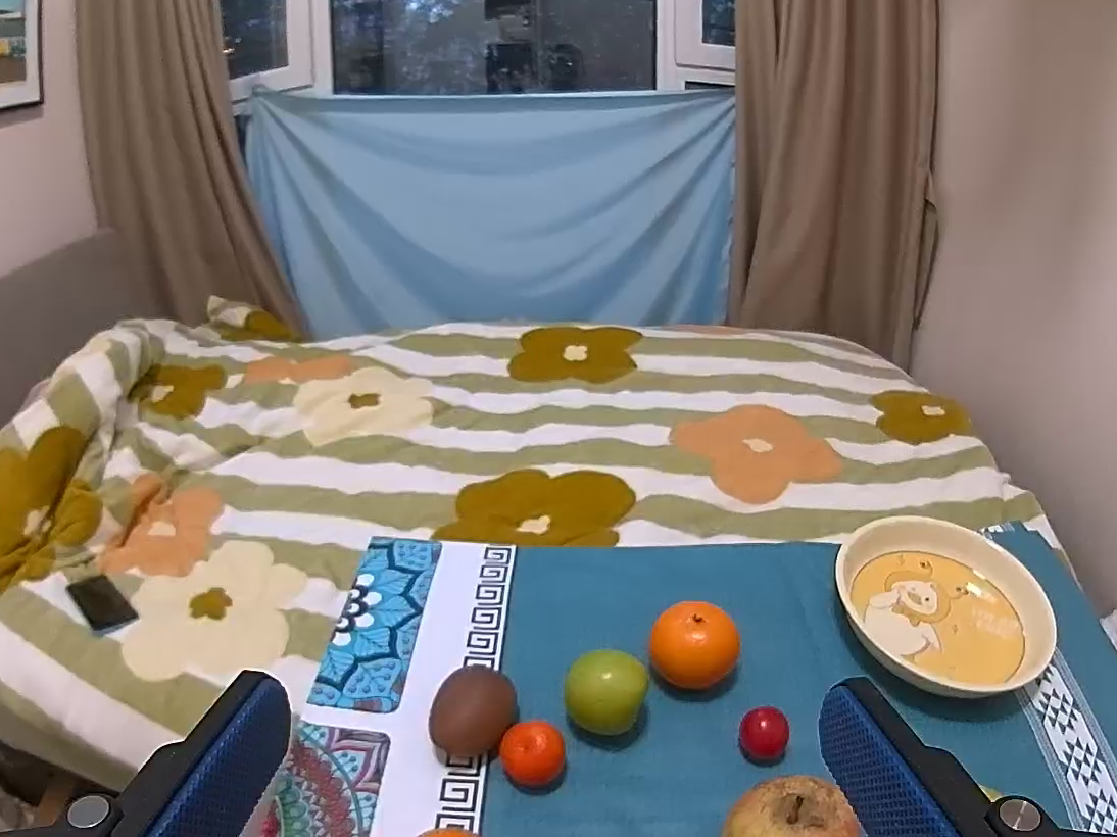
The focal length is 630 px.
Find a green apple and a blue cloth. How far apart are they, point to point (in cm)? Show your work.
Green apple: at (604, 686), depth ≈ 35.3 cm
Blue cloth: at (411, 211), depth ≈ 150.6 cm
Difference in the image plane ≈ 95.9 cm
Depth difference = 150.6 − 35.3 = 115.3 cm
Distance = √(difference in the image plane² + depth difference²) = √(95.9² + 115.3²) = 150.0 cm
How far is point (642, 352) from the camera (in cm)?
126.8
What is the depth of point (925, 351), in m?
1.411
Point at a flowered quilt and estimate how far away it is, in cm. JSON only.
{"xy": [225, 465], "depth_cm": 98.7}
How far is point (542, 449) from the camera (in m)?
1.004
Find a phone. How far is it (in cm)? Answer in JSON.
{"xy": [105, 607], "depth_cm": 69.0}
